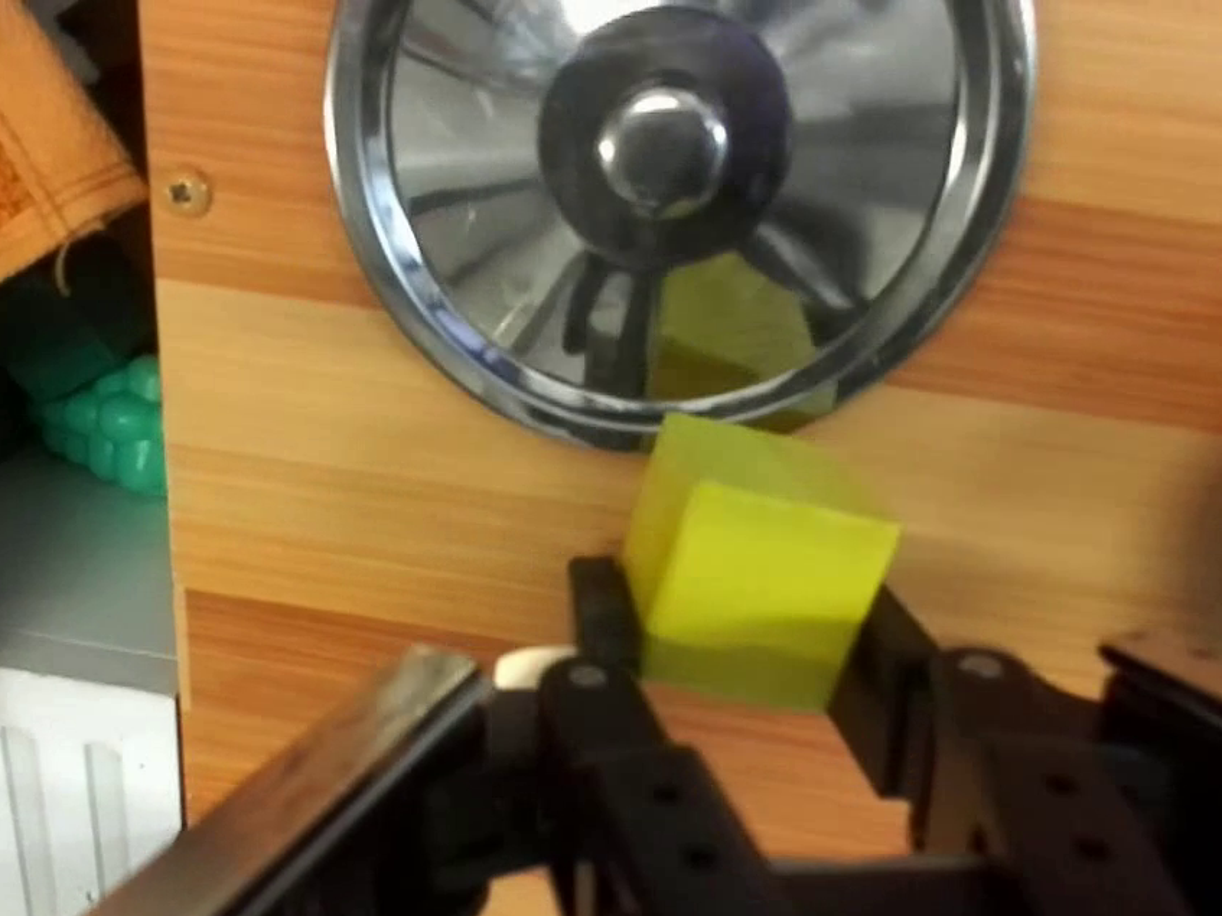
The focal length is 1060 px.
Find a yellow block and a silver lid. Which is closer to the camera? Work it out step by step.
Yellow block: at (756, 592), depth ~ 14.6 cm
Silver lid: at (667, 339), depth ~ 16.9 cm
Compare the depths: 14.6 < 16.9
Closer: yellow block
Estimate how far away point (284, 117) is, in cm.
16.3
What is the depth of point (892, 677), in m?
0.137
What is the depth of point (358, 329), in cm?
17.7
